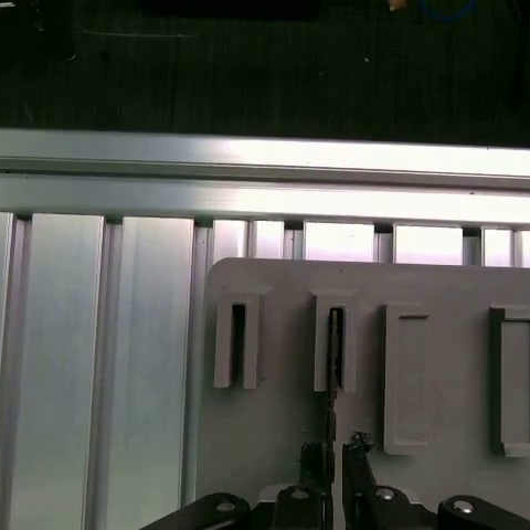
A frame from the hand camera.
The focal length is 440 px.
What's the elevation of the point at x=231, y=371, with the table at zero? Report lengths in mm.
28 mm
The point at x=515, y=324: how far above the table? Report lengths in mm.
16 mm
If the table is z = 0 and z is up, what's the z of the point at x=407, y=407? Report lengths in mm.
17 mm
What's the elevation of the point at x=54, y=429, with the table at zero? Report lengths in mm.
0 mm
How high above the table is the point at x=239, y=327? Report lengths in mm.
24 mm
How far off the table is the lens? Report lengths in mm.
190 mm
